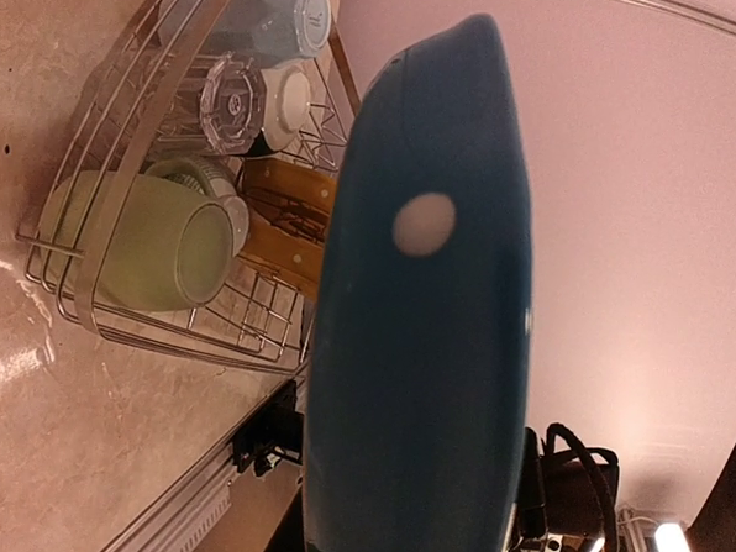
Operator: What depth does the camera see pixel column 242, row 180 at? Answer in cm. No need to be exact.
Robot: around 38 centimeters
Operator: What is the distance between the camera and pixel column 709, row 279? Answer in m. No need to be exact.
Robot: around 0.61 meters
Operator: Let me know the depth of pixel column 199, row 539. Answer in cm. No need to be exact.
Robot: around 48 centimeters
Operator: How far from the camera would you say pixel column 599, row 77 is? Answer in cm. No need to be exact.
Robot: around 60 centimeters
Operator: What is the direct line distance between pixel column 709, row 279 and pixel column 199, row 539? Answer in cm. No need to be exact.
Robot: around 91 centimeters
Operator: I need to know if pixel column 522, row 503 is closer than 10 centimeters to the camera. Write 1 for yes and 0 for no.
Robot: 0
